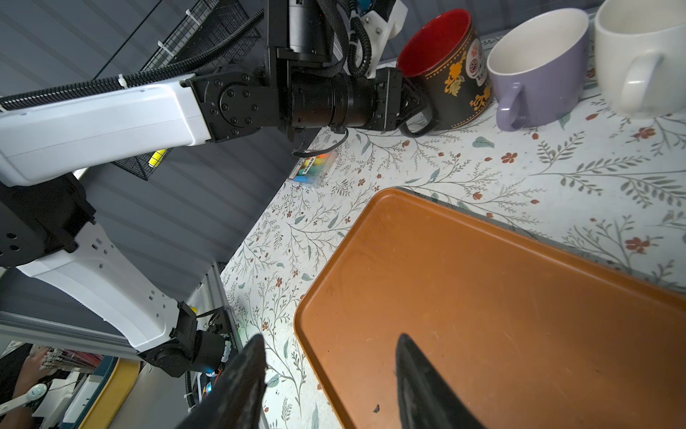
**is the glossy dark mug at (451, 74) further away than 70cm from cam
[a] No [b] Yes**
[a]

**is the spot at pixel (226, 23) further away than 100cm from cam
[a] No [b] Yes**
[a]

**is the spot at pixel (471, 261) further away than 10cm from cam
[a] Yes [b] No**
[a]

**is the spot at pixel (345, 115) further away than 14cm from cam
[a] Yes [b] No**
[a]

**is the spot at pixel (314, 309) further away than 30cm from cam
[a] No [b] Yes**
[b]

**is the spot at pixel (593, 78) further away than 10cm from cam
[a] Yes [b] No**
[a]

